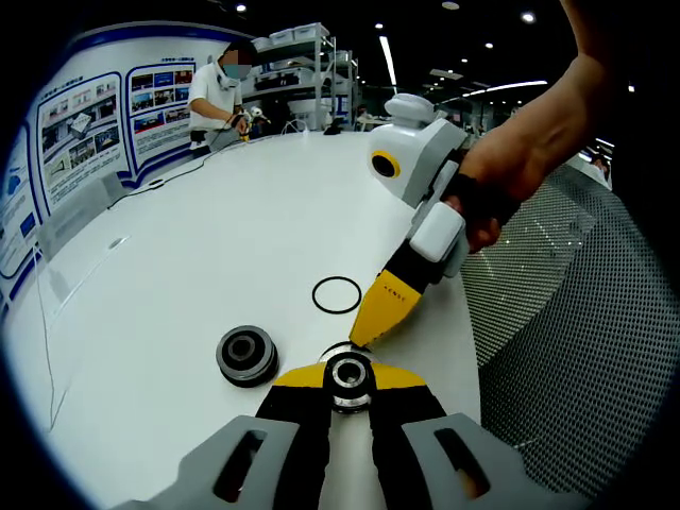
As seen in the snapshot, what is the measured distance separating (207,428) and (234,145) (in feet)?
5.240

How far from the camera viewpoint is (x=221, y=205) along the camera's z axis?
1.214 feet

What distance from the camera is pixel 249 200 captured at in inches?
14.95

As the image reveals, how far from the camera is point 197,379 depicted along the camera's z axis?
0.123m

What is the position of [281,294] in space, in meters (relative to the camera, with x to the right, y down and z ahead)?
(-0.058, 0.031, 0.197)

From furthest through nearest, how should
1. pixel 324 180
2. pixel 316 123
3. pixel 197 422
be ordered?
pixel 316 123
pixel 324 180
pixel 197 422

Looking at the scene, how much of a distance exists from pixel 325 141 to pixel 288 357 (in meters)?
1.045

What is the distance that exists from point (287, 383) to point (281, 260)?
0.556 ft

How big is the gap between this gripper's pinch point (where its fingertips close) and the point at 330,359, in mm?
18

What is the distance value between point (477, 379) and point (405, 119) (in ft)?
0.682

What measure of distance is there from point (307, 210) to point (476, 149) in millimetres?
253

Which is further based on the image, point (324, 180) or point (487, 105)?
point (487, 105)

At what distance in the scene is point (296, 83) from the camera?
1.758m

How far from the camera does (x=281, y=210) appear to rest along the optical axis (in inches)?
13.21

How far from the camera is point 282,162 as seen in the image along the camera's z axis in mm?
630

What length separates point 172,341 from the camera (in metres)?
0.145

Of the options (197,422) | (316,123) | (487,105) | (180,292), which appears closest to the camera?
(197,422)

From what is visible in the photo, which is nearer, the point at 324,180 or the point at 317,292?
the point at 317,292

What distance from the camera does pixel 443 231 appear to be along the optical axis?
0.116 metres

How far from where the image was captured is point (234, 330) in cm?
14.1

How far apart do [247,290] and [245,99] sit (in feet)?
8.961

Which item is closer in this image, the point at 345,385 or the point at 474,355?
the point at 345,385

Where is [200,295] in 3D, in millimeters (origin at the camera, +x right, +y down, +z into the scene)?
(-146, 35, 190)

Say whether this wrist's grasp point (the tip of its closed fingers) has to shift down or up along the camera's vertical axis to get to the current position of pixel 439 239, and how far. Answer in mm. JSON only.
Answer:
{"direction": "up", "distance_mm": 70}

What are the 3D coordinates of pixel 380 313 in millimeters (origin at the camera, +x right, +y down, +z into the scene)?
(20, 30, 124)

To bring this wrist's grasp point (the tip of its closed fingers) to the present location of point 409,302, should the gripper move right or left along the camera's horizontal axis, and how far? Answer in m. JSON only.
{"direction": "right", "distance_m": 0.032}

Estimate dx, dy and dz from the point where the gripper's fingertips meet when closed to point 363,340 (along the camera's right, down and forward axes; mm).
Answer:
(7, -12, 10)
